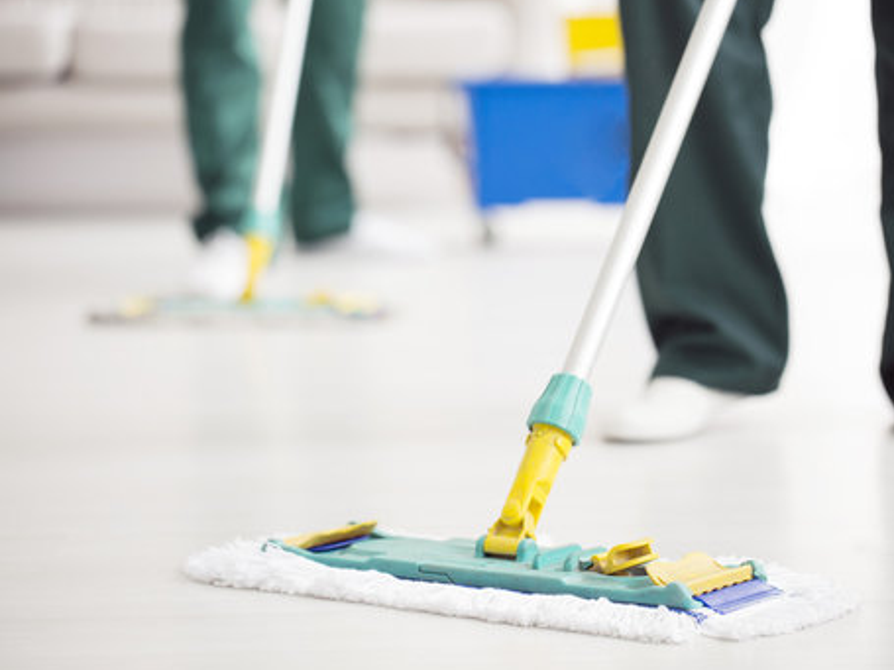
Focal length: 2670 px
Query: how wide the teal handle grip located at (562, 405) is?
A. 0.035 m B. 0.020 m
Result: A
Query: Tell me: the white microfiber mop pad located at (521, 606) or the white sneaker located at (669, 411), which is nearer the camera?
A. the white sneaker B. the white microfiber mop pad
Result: B
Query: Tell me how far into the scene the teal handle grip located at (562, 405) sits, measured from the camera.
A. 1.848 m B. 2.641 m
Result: A
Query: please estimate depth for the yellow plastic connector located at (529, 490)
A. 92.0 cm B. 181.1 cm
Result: B
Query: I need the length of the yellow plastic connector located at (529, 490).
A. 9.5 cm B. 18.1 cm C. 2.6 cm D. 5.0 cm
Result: A
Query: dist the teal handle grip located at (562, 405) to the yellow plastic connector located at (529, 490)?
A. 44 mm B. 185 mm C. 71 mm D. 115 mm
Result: C
